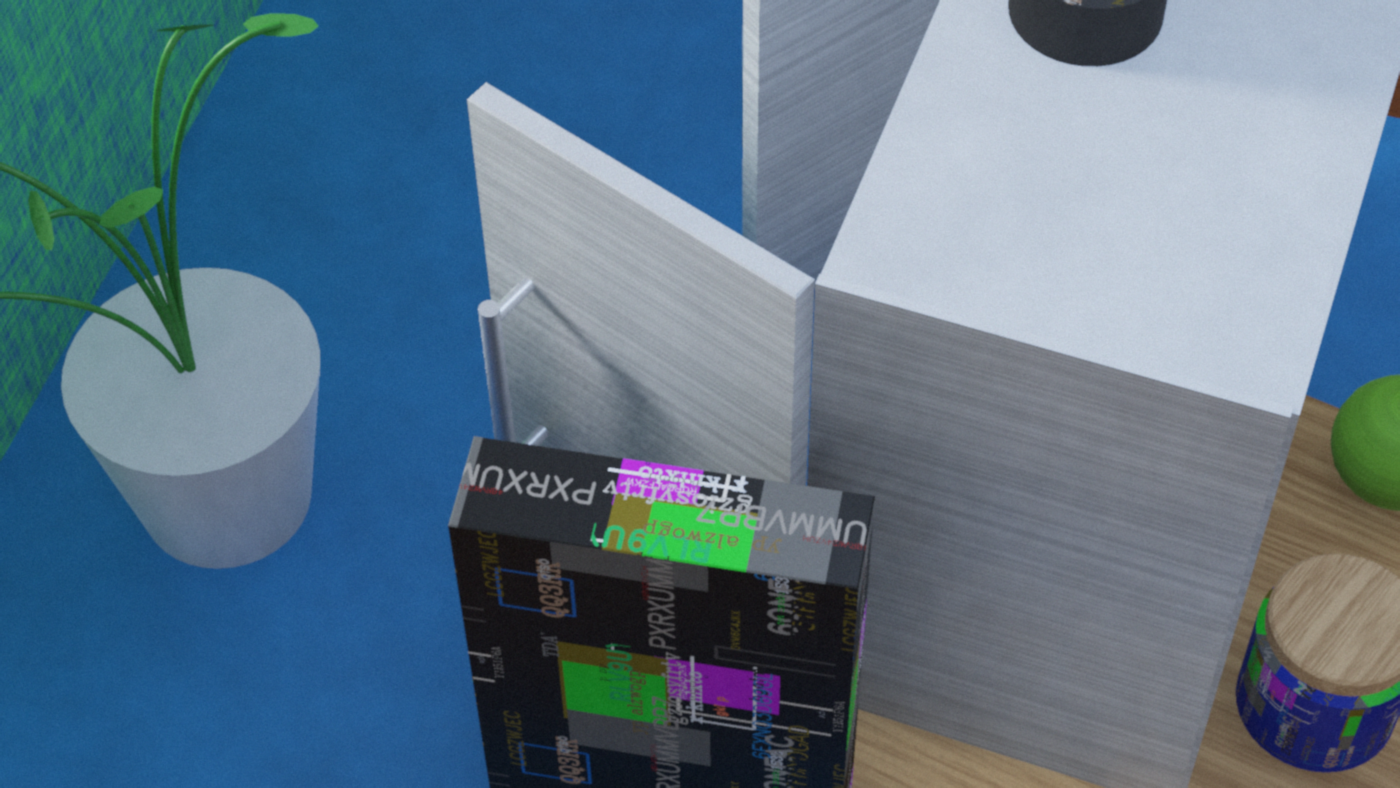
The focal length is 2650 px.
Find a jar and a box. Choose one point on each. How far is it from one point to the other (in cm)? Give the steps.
Jar: pixel (1324, 664), depth ≈ 139.3 cm
Box: pixel (658, 622), depth ≈ 126.1 cm
Gap across the image ≈ 35.0 cm
Depth gap = 139.3 − 126.1 = 13.2 cm
Total distance = √(gap across the image² + depth gap²) = √(35.0² + 13.2²) = 37.4 cm
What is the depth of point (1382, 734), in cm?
144.2
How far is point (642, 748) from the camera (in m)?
1.367
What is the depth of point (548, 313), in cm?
136.1
